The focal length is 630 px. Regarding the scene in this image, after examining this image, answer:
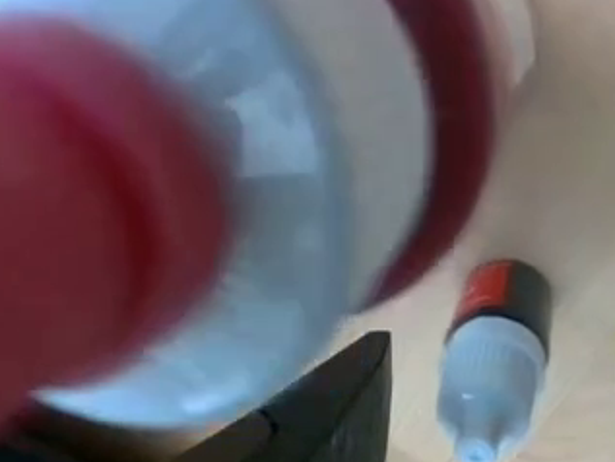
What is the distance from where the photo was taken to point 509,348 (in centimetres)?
9.7

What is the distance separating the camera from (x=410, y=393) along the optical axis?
0.451 feet

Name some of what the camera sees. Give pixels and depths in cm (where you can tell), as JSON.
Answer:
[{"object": "tiny food coloring bottle", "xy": [499, 330], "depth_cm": 9.9}, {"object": "bigger bottle", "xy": [134, 148]}]

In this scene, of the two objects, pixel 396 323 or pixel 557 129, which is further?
pixel 396 323

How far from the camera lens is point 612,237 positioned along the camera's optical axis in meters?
0.110

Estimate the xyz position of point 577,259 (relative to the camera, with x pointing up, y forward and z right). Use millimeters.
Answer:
(-5, 114, 52)

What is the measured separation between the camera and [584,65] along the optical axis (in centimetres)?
10.2

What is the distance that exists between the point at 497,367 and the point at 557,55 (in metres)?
0.054

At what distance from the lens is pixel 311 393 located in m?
0.082

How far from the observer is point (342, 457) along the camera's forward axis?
3.11 inches

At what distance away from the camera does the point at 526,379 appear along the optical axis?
95mm

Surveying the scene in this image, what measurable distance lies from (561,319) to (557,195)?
0.026 meters

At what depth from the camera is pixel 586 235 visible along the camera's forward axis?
4.39 inches

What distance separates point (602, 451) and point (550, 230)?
5.3cm

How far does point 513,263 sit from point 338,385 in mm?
50

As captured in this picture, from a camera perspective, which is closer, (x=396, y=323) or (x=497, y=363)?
(x=497, y=363)

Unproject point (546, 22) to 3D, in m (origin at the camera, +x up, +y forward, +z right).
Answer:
(0.036, 0.102, 0.040)
